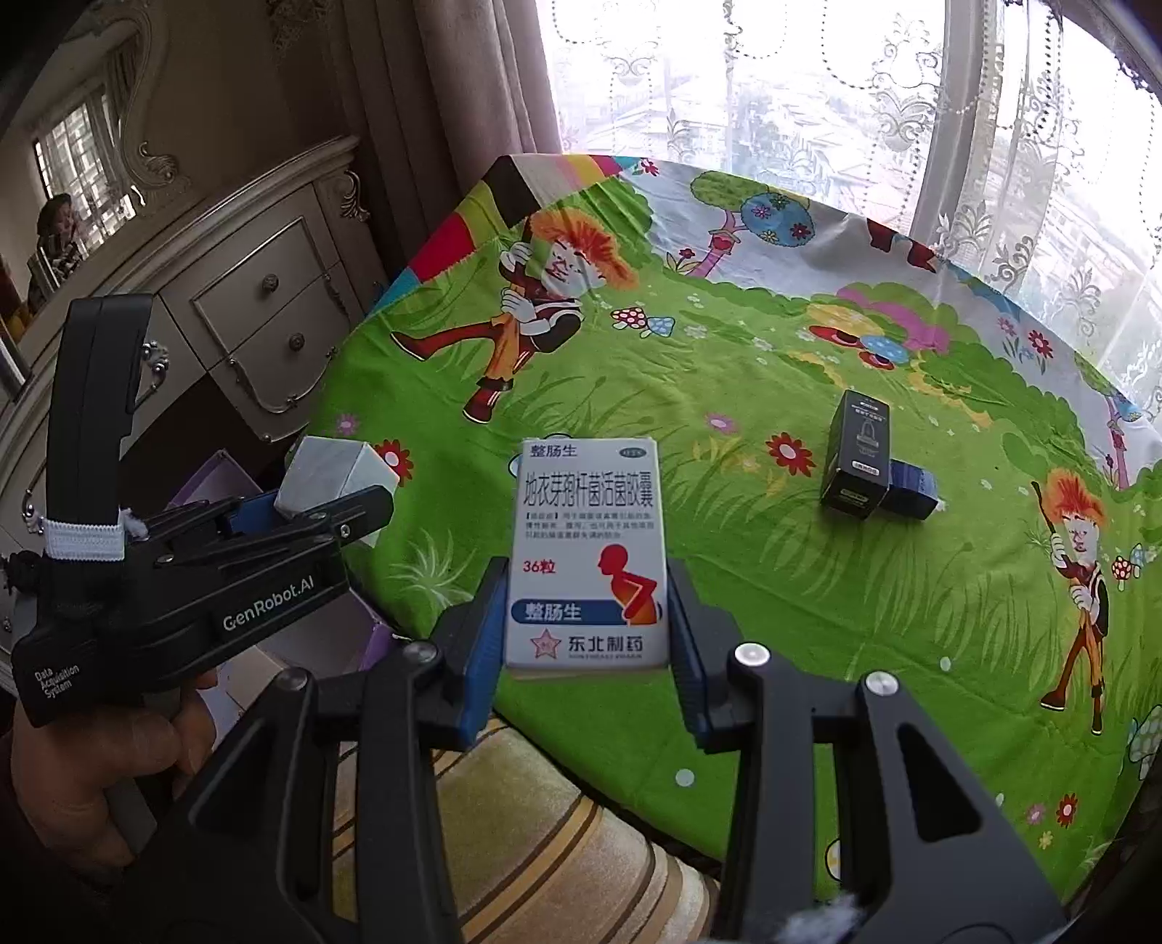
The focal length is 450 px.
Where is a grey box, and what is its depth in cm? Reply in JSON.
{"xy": [333, 470], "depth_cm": 17.2}
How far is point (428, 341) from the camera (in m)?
0.36
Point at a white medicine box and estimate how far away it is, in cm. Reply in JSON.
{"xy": [587, 552], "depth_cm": 11.0}
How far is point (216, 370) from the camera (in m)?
0.47
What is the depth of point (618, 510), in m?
0.12
